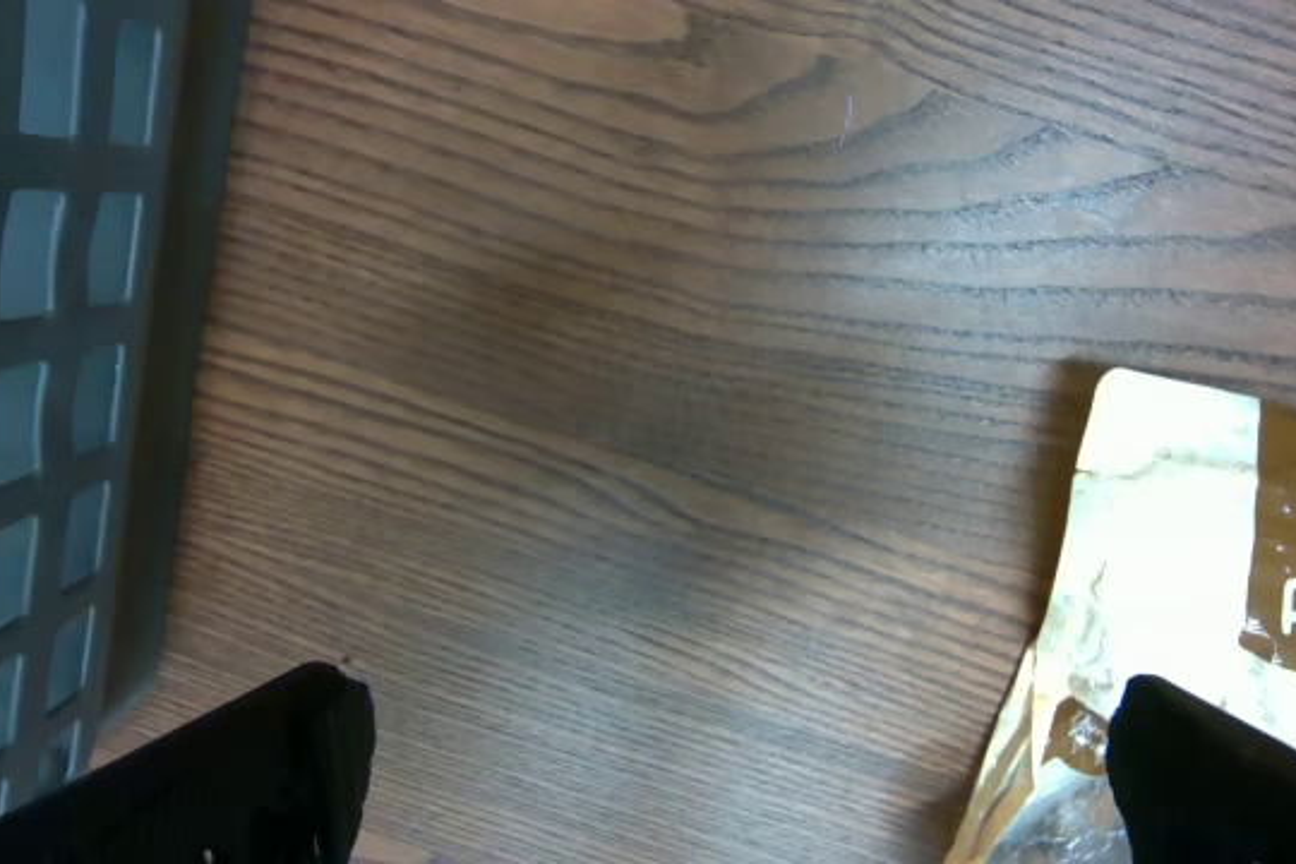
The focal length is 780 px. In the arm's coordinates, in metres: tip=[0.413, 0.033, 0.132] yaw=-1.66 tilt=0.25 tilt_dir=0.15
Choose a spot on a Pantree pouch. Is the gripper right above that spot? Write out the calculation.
Pantree pouch: at (1275, 577)
Spot straight below the gripper: (759, 448)
Offset right in the image ≈ 0.129 m
Offset up in the image ≈ -0.021 m
Image right, in the arm's axes = (cos(yaw), sin(yaw)) = (cos(-1.66), sin(-1.66)) = (-0.089, -0.996)
Image up, in the arm's axes = (-sin(yaw), cos(yaw)) = (0.996, -0.089)
Move = offset right × image right + offset up × image up = 0.129 × (-0.089, -0.996) + (-0.021) × (0.996, -0.089) = (-0.032, -0.127) m
Goal = tip + move = (0.413, 0.033) + (-0.032, -0.127) = (0.381, -0.094) m
Length of the move = √((-0.032)² + (-0.127)²) = 0.131 m
Lined up (within 0.02 m)? 0.131 ≥ 0.02, so no
